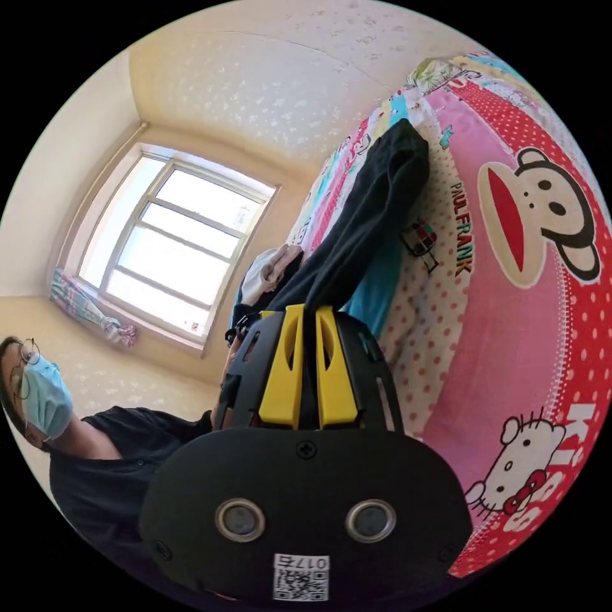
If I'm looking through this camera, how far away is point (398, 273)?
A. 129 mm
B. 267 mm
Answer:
B
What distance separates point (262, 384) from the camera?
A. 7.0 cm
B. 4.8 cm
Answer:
A
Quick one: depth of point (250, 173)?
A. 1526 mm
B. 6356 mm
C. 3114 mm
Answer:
A
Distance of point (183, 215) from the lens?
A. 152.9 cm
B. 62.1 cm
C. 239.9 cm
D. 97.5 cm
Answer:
A
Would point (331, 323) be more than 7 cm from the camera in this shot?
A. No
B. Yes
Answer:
B
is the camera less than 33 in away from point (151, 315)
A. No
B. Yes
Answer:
A
